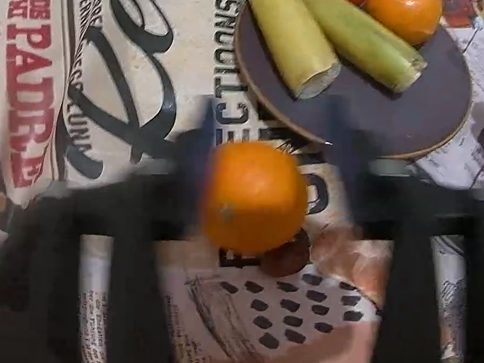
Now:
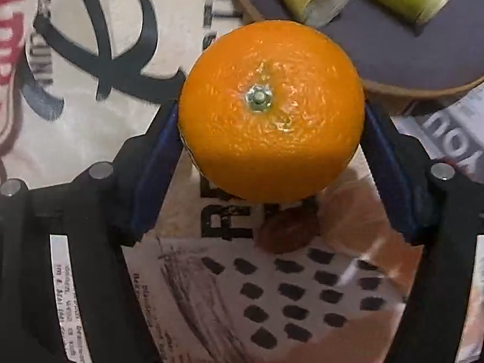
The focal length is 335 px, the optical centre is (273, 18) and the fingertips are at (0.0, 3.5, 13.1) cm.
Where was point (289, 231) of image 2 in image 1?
[286, 259]
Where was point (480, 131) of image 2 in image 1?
[446, 180]
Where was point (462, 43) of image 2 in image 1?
[432, 107]
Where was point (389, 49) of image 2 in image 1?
[369, 116]
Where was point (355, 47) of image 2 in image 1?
[342, 113]
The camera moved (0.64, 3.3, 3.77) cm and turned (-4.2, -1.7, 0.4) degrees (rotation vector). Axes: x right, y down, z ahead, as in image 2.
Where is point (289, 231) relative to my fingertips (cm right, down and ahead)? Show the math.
Match in image 1: (286, 259)
Lens distortion: too large to triangulate
Estimated depth ≈ 12.4 cm
Right of the camera ≈ 0.7 cm
Down from the camera ≈ 9.3 cm
From the fingertips = (right, down, depth) − fingertips = (0.7, 9.3, 12.4) − (0.0, 3.5, 13.1) = (0.7, 5.8, -0.7) cm
Between the fingers? no
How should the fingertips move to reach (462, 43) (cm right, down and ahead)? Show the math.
Match in image 1: (432, 107)
Lens distortion: too large to triangulate
Estimated depth ≈ 19.1 cm
Right of the camera ≈ 12.2 cm
Down from the camera ≈ 1.6 cm
From the fingertips = (right, down, depth) − fingertips = (12.2, 1.6, 19.1) − (0.0, 3.5, 13.1) = (12.2, -1.9, 6.0) cm
Between the fingers? no
